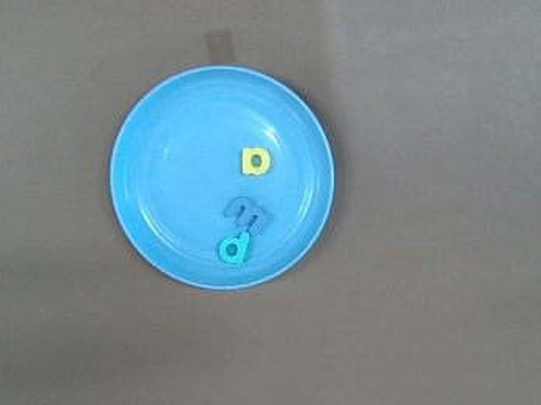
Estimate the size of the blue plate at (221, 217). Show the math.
Physical span ≈ 19.7 cm
Opposite edges: (110, 177), (333, 177)
Span in the image = 333 − 110 = 223 px
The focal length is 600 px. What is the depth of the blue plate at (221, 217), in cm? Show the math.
Distance from the camera = focal length × physical span ÷ span in the image = 600 × 19.7 ÷ 223 = 53.0 cm
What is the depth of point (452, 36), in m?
0.539
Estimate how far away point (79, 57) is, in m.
0.536
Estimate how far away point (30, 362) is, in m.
0.573
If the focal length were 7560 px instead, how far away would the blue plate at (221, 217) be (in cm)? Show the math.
Distance from the camera = focal length × physical span ÷ span in the image = 7560 × 19.7 ÷ 223 = 667.9 cm
